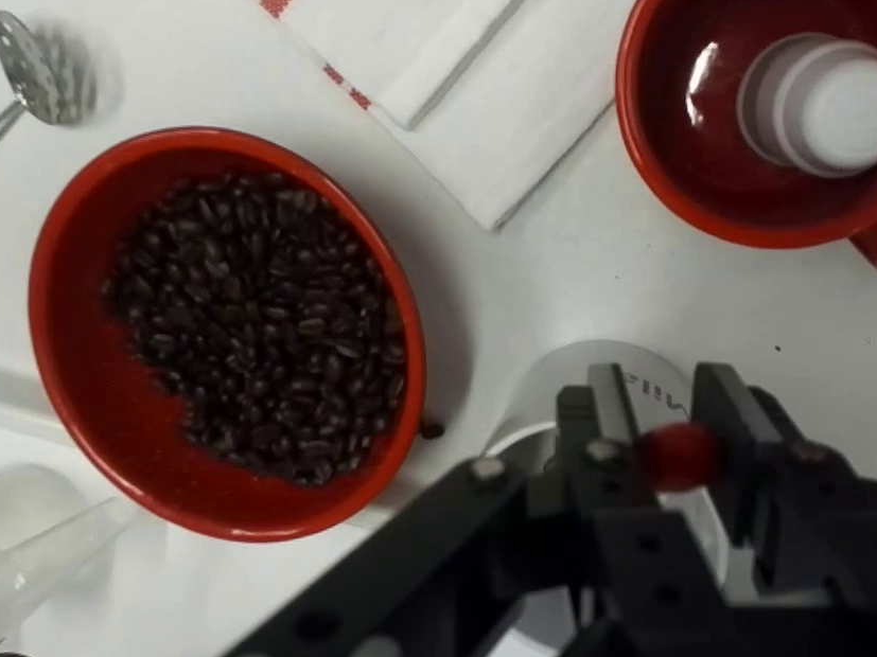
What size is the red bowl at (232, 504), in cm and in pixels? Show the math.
True size ≈ 16.0 cm
Edge pixels: (94, 160), (357, 510)
Size in pixels = √((357 − 94)² + (510 − 160)²) = 438 px
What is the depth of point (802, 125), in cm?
21.4
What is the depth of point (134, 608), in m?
0.409
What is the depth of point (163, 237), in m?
0.315
